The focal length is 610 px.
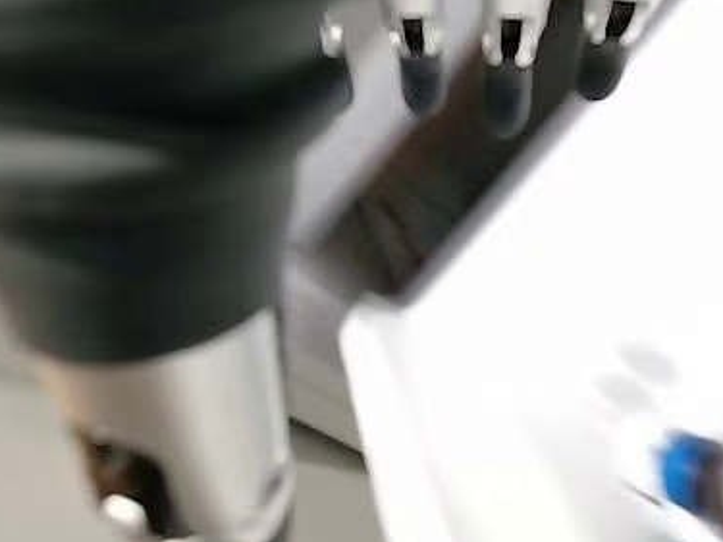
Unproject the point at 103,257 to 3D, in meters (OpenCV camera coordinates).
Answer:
(-0.025, -0.001, 0.062)

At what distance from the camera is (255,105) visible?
55 millimetres

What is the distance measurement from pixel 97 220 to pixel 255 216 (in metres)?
0.014

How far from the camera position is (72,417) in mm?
85

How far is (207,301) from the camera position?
0.221ft

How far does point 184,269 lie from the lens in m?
0.064

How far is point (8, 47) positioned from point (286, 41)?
2.1 centimetres

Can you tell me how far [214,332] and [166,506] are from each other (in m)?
0.040

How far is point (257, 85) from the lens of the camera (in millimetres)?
54

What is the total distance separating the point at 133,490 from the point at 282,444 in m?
0.022

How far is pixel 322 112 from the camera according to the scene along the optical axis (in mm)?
59

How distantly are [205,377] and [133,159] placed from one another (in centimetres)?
3.0

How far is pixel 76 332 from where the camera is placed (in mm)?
69

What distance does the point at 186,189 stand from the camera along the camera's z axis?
0.057 meters

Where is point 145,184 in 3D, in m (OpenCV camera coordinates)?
(-0.019, -0.008, 0.056)

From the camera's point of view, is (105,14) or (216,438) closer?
(105,14)

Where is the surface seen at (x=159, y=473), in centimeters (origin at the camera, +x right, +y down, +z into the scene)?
(-2.8, 2.8, 8.8)

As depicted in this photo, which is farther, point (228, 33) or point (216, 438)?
point (216, 438)

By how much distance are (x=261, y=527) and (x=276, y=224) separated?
0.192ft

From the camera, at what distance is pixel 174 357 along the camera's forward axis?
0.072m
